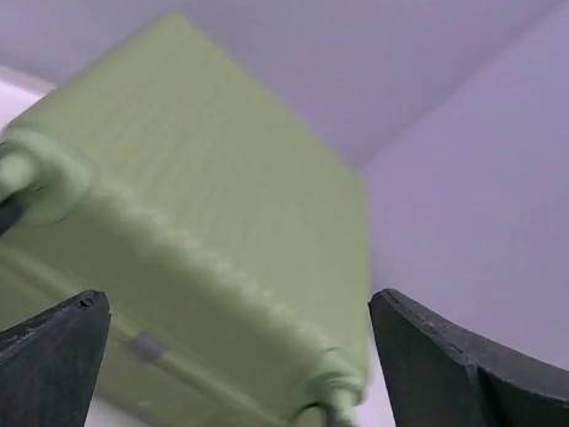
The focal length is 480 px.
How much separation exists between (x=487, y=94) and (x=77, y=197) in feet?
2.823

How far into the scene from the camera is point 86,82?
399 mm

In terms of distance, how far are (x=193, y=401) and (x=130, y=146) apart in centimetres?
25.2

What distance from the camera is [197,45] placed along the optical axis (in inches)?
22.65

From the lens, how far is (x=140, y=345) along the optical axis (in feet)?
1.350

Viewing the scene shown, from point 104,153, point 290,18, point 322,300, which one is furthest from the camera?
point 290,18

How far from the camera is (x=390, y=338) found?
0.134 metres

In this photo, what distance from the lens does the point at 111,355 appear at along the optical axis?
1.410 feet

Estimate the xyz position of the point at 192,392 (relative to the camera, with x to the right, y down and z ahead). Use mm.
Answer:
(-88, 172, 445)

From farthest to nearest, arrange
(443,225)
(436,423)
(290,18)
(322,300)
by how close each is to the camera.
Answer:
(443,225), (290,18), (322,300), (436,423)

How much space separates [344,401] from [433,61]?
0.752 meters

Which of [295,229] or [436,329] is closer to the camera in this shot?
[436,329]

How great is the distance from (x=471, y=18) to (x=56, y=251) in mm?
835

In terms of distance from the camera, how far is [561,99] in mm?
871

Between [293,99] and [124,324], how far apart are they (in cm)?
64.5

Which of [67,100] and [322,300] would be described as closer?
[67,100]

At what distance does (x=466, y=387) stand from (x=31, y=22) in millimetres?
778

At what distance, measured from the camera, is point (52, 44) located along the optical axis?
0.717 meters

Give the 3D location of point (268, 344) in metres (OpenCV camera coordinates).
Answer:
(-0.014, 0.112, 0.403)

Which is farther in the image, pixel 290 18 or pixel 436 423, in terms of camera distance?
pixel 290 18

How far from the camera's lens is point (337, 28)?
84.1 cm

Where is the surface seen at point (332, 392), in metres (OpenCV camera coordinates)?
(0.042, 0.159, 0.418)

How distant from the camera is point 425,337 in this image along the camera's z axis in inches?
4.21
